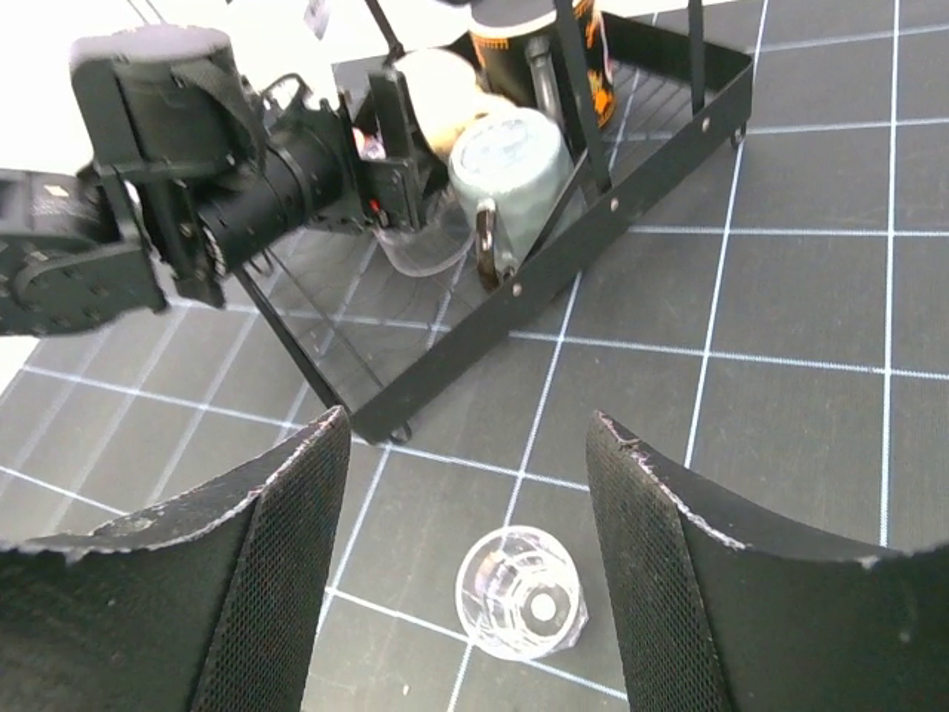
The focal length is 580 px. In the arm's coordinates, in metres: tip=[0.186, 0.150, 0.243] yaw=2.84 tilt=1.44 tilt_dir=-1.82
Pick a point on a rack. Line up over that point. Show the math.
Rack: at (377, 340)
Where the gripper would land: (612, 589)
Offset right in the image ≈ -0.176 m
Offset up in the image ≈ 0.211 m
Image right, in the arm's axes = (cos(yaw), sin(yaw)) = (cos(2.84), sin(2.84)) = (-0.955, 0.297)
Image up, in the arm's axes = (-sin(yaw), cos(yaw)) = (-0.297, -0.955)
Move = offset right * image right + offset up * image up = -0.176 * (-0.955, 0.297) + 0.211 * (-0.297, -0.955) = (0.105, -0.254) m
Target = tip + move = (0.186, 0.150) + (0.105, -0.254) = (0.291, -0.104) m
Length of the move = sqrt(0.105^2 + (-0.254)^2) = 0.275 m
Lined up to begin with (within 0.02 m)? 0.275 >= 0.02, so no
